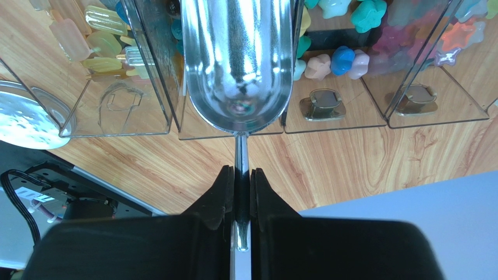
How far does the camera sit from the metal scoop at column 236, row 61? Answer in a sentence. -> The camera is separated from the metal scoop at column 236, row 61 by 10.9 centimeters.
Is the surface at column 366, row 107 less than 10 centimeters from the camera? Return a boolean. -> False
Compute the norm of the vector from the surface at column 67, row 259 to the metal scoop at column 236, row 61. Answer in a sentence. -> The segment joining the surface at column 67, row 259 and the metal scoop at column 236, row 61 has a length of 9.4 centimeters.
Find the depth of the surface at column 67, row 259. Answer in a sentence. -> Along the camera's viewing axis, the surface at column 67, row 259 is 3.1 centimeters out.
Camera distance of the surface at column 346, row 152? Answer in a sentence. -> The surface at column 346, row 152 is at a depth of 34.2 centimeters.
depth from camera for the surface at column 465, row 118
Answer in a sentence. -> The distance between the lens and the surface at column 465, row 118 is 21.4 centimeters.
